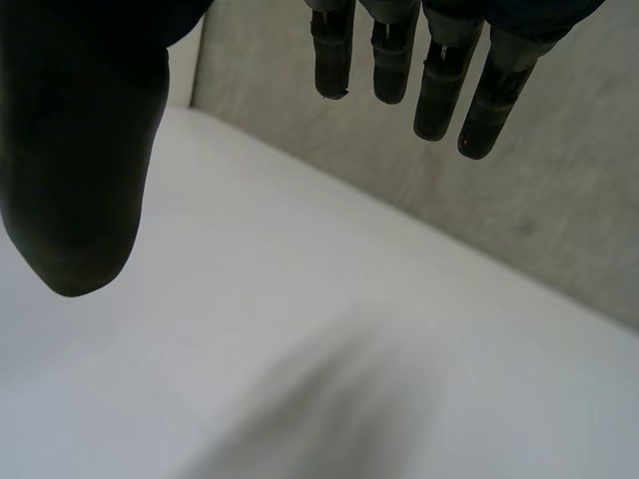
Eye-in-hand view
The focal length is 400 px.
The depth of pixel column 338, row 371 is 14 in.
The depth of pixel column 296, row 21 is 30 in.
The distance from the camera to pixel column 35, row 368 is 11 in.
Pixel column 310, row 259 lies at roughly 19 in from the camera.
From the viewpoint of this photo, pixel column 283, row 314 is 16 in away.
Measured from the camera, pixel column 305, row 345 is 15 in away.
